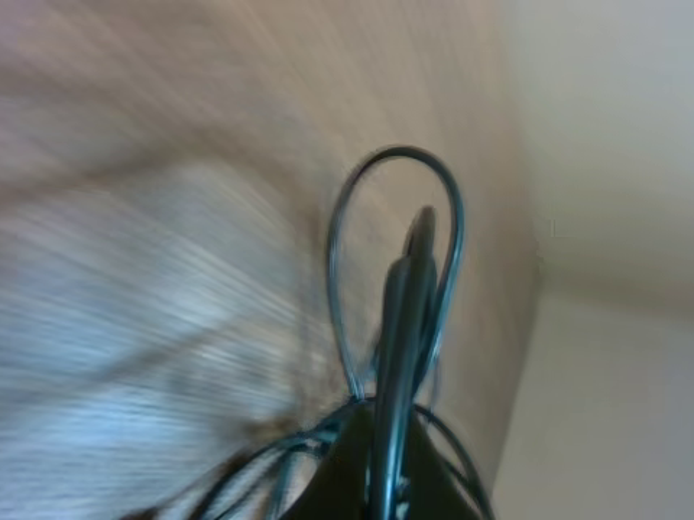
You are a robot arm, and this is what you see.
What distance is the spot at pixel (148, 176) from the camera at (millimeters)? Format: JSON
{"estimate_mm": 118}
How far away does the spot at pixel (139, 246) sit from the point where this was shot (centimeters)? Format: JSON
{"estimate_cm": 12.0}
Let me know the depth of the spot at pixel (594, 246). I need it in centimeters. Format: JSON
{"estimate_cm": 59.5}
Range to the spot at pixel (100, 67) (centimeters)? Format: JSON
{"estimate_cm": 10.4}
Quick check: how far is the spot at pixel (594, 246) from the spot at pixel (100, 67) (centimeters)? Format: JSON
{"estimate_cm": 62.3}
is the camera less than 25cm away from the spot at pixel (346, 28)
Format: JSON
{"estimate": true}
